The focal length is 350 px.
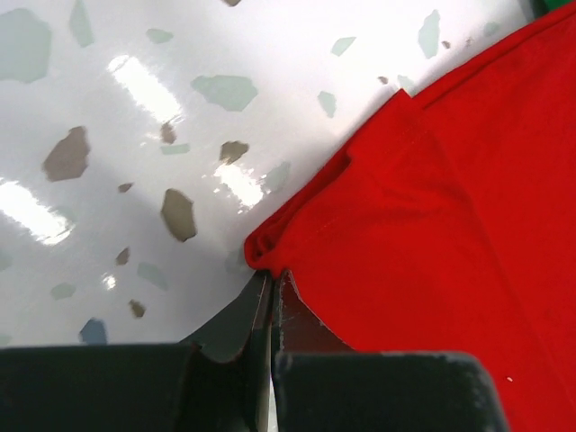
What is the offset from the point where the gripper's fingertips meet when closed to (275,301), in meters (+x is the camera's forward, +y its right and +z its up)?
(-0.042, 0.003, 0.000)

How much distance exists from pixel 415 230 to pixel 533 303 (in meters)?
0.103

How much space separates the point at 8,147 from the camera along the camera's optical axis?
11.4cm

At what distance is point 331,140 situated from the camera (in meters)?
0.157

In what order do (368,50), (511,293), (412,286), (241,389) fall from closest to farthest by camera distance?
(241,389), (368,50), (412,286), (511,293)

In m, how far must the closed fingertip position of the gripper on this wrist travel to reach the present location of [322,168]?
0.052

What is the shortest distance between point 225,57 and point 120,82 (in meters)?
0.040

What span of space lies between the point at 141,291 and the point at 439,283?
5.76 inches

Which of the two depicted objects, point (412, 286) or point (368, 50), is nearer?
point (368, 50)

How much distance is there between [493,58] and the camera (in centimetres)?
17.9

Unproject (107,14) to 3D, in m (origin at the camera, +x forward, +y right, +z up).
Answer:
(0.119, -0.064, 0.070)

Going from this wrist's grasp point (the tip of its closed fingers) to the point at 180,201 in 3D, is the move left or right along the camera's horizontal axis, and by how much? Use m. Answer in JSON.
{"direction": "left", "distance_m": 0.036}

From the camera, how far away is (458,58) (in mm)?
177

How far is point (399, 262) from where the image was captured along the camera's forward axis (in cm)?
17.6

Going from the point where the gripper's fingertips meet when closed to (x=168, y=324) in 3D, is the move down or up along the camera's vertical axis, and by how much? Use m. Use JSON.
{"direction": "down", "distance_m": 0.018}

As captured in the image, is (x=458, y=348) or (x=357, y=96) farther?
(x=458, y=348)

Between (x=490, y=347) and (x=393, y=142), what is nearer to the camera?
(x=393, y=142)

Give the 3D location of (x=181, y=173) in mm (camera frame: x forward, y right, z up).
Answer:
(136, -44, 18)

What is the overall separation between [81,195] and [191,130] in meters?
0.046

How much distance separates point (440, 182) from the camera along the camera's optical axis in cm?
17.7

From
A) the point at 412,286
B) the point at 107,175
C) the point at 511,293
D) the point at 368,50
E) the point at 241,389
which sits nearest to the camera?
the point at 241,389

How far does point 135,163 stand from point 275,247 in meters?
0.063

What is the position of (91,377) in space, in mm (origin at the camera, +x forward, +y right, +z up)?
(31, -18, -14)

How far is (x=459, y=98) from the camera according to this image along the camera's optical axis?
175mm

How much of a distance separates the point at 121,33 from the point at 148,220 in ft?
0.219

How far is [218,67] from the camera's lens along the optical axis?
0.135m

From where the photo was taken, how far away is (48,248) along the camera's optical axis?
12.3 cm
